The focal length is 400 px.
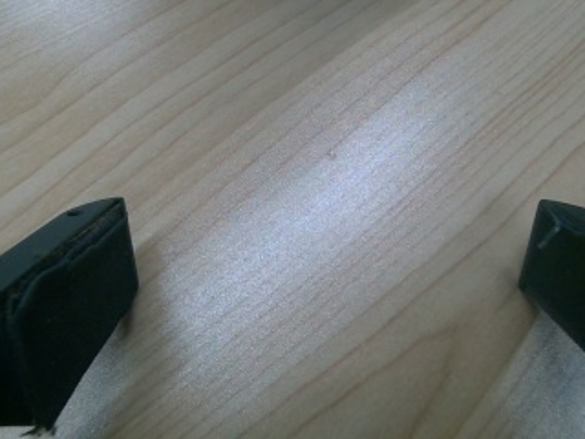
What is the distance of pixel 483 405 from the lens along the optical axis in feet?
0.281

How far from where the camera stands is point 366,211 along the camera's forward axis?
4.10 inches

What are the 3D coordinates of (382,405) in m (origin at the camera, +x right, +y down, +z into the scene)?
(0.020, 0.041, 0.086)

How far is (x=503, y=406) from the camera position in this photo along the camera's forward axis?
3.37 inches

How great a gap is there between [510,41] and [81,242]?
13.8 cm

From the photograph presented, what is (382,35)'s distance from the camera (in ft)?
0.420

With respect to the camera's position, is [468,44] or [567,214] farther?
[468,44]

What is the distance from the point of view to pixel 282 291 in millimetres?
96

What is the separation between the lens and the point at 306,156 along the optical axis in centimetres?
11.1

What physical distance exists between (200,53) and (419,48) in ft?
0.229

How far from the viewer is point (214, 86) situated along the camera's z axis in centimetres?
12.0

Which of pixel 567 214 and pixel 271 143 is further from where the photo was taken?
pixel 271 143

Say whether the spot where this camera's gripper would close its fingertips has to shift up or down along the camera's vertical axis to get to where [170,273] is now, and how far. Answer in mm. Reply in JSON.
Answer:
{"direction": "down", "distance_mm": 18}

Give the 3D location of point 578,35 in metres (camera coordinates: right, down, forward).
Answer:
(0.095, -0.061, 0.128)

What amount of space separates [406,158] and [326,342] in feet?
0.181

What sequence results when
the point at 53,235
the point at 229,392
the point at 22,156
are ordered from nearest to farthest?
the point at 53,235 → the point at 229,392 → the point at 22,156

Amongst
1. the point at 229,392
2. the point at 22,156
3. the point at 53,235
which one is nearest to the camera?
the point at 53,235

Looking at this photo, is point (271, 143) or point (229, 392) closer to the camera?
point (229, 392)

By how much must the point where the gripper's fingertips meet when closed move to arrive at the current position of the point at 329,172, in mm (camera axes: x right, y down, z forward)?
(3, -8, 1)

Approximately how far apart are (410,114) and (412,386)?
7.5 cm

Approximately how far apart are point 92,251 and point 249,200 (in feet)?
0.144

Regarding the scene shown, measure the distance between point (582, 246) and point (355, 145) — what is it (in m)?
0.061

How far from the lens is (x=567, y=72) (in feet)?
0.401

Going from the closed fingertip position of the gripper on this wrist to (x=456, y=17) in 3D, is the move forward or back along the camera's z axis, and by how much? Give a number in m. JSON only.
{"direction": "forward", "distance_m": 0.024}

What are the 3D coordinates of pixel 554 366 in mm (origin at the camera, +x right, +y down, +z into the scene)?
(60, 34, 89)

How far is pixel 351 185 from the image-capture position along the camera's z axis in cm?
10.7

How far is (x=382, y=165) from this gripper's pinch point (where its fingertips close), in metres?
0.020
